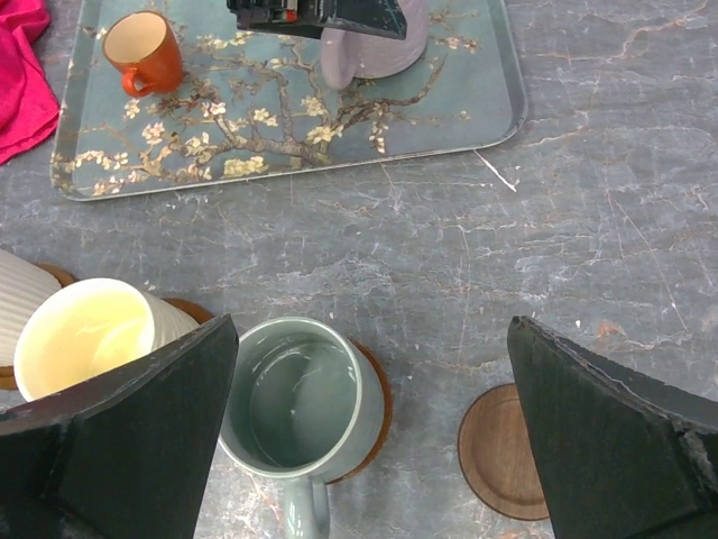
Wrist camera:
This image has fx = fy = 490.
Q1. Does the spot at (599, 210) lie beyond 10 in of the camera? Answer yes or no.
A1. yes

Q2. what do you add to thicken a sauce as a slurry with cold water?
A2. cornstarch

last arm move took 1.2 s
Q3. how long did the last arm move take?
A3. The last arm move took 1.2 s.

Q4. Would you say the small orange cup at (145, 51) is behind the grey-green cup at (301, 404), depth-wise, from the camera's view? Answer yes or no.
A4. yes

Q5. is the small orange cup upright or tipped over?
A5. upright

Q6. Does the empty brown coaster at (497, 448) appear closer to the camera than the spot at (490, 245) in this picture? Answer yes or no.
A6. yes

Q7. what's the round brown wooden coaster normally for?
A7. It goes under a cup or glass to protect the table surface.

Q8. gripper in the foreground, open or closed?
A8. The gripper is open.

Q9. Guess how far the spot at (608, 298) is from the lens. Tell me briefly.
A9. 14.3 in.

